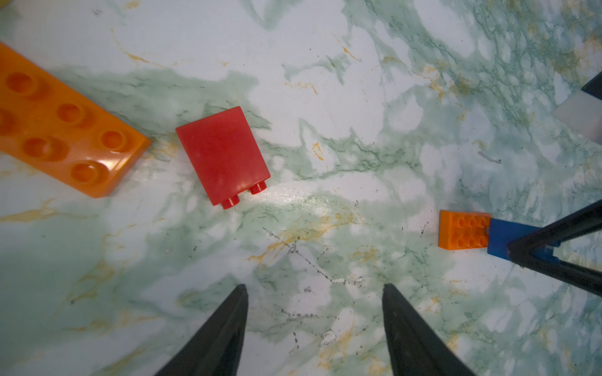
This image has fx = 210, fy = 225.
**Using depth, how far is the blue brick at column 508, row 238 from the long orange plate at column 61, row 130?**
Approximately 30.1 centimeters.

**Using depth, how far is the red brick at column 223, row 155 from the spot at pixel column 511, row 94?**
Approximately 32.1 centimeters.

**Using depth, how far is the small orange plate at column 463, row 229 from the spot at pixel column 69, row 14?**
Approximately 28.5 centimeters.

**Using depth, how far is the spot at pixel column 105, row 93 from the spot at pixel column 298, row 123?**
Approximately 9.7 centimeters.

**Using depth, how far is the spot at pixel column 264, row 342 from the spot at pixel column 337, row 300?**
Approximately 5.3 centimeters.

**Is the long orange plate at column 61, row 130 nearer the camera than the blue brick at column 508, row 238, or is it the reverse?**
The long orange plate, by the look of it.

